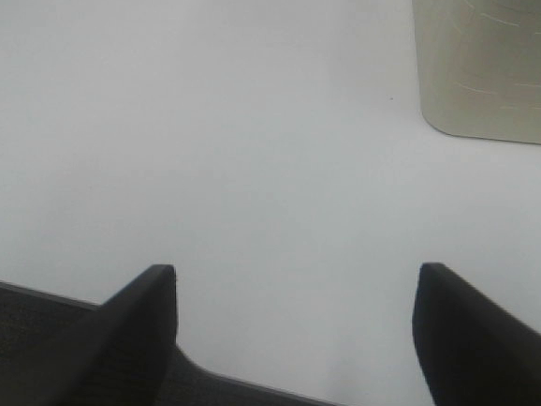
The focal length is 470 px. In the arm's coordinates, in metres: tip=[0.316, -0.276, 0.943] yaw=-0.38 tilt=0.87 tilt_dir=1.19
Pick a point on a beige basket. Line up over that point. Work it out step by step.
Beige basket: pixel (506, 52)
Going straight down, the gripper lands at: (288, 384)
Error right in the picture ≈ 0.158 m
Error up in the picture ≈ 0.213 m
Picture right, in the arm's axes = (cos(yaw), sin(yaw)) = (cos(-0.38), sin(-0.38)) = (0.929, -0.371)
Picture up, in the arm's axes = (-sin(yaw), cos(yaw)) = (0.371, 0.929)
Move = error right × picture right + error up × picture up = 0.158 × (0.929, -0.371) + 0.213 × (0.371, 0.929) = (0.226, 0.139) m
New position = tip + move = (0.316, -0.276) + (0.226, 0.139) = (0.542, -0.137) m
Length of the move = √(0.226² + 0.139²) = 0.265 m
Lined up to begin with (within 0.02 m)? 0.265 ≥ 0.02, so no
